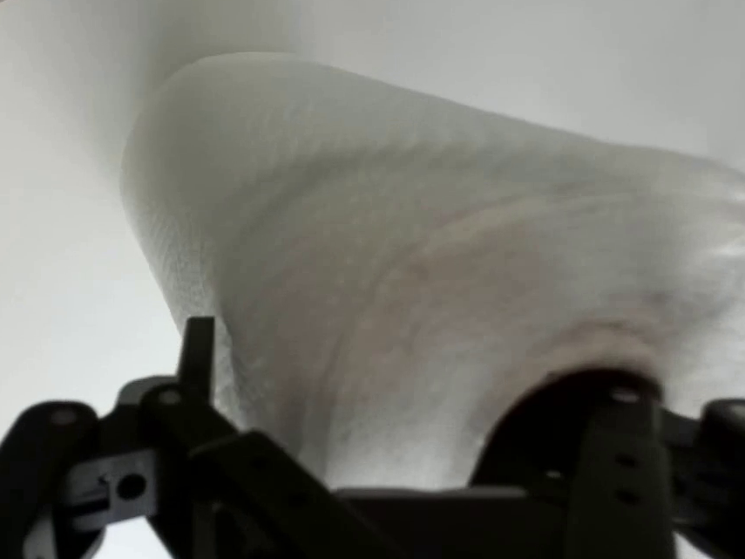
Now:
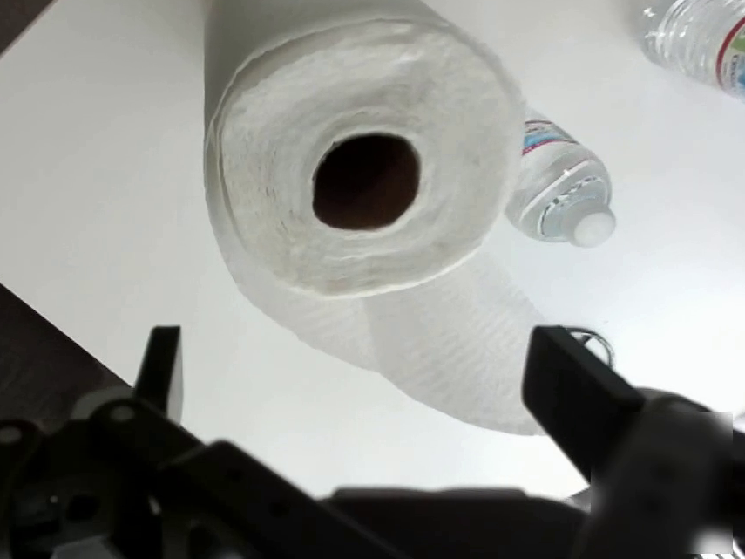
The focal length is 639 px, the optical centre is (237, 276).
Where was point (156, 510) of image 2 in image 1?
on the gripper
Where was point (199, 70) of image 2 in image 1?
[103, 172]
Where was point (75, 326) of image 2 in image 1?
out of view
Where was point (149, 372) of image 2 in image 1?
on the gripper
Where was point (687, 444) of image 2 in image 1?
on the gripper
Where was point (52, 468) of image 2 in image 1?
on the gripper
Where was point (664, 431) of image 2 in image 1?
on the gripper
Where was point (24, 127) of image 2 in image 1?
out of view
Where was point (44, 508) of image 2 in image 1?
on the gripper
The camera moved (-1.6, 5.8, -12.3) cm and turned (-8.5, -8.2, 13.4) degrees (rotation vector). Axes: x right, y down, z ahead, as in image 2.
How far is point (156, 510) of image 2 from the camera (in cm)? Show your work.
Same point in image 1: it moves with the camera, so can't triangulate
Estimated depth ≈ 10.1 cm
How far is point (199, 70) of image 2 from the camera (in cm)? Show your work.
Same point in image 1: (103, 172)
Lens distortion: small
Corrected for the turn = (103, 172) rotated by (8.5, 8.2, -13.4) degrees = (161, 100)
Shift in x = 161 - 199 = -38 px
Pixels from centre = 161 - 237 = -76 px
Depth = (focal length × move right - pixels from centre × move ahead) / shift = (639 × (-1.6) - (-76) × (-12.3)) / (-38) = (-1022.4 - 934.8) / (-38) = -1957.2 / (-38) = 51.5 cm
